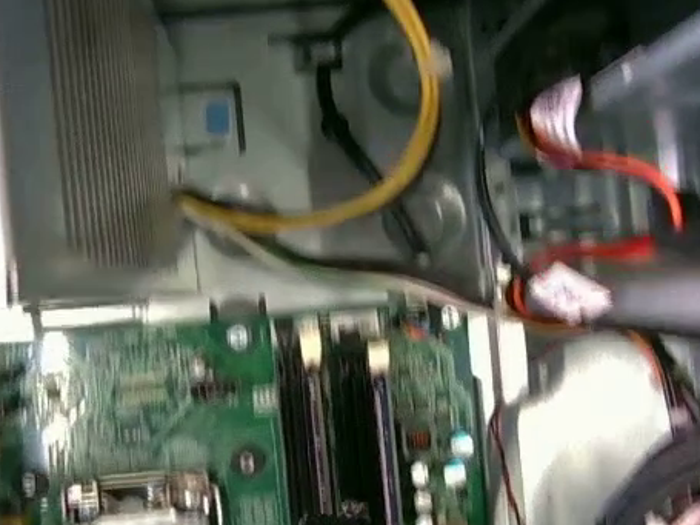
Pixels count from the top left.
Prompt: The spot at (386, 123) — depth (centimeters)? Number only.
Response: 23

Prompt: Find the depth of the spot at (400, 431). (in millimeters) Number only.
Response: 205

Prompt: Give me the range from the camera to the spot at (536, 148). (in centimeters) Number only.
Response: 17

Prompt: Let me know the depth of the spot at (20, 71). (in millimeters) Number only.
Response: 72

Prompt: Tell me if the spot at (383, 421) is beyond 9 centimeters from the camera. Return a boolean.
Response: true

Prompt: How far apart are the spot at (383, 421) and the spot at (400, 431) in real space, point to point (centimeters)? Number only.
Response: 2

